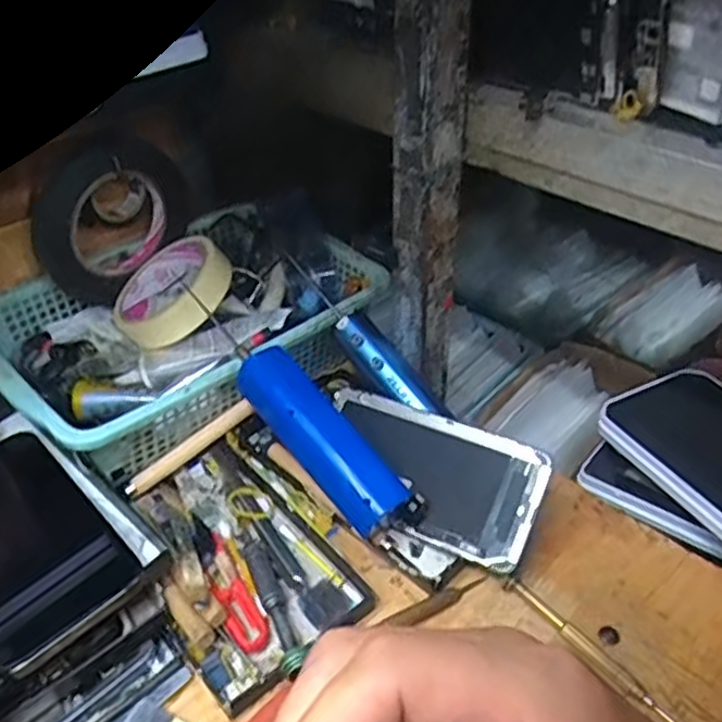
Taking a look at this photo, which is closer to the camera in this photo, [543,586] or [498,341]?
[543,586]

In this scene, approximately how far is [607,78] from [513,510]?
233 millimetres

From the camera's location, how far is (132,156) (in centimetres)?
52.1

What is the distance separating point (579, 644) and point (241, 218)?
42.3cm

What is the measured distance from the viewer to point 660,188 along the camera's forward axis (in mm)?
344

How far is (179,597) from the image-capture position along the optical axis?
1.283 ft

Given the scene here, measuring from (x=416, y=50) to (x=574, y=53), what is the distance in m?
0.078

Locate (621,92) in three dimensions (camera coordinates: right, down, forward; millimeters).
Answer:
(129, -133, 361)

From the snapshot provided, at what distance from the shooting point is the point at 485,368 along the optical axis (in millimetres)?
712

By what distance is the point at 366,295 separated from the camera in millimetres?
535

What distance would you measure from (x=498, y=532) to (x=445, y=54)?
259 millimetres

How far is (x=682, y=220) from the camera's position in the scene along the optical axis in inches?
13.59

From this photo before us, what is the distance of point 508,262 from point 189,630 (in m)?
0.576

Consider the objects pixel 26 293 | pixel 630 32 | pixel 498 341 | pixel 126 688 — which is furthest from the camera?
pixel 498 341

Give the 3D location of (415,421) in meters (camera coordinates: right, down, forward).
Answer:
(0.035, 0.038, 0.457)

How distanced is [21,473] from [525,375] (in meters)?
0.439

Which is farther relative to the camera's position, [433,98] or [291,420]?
[291,420]

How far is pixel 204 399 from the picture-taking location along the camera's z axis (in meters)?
0.480

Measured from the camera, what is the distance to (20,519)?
1.621 ft

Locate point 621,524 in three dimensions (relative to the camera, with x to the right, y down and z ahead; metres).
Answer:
(0.162, 0.102, 0.452)

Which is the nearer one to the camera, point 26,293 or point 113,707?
point 113,707

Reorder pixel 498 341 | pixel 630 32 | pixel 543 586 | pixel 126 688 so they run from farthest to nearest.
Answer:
pixel 498 341 → pixel 543 586 → pixel 126 688 → pixel 630 32

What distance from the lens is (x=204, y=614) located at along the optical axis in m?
0.385
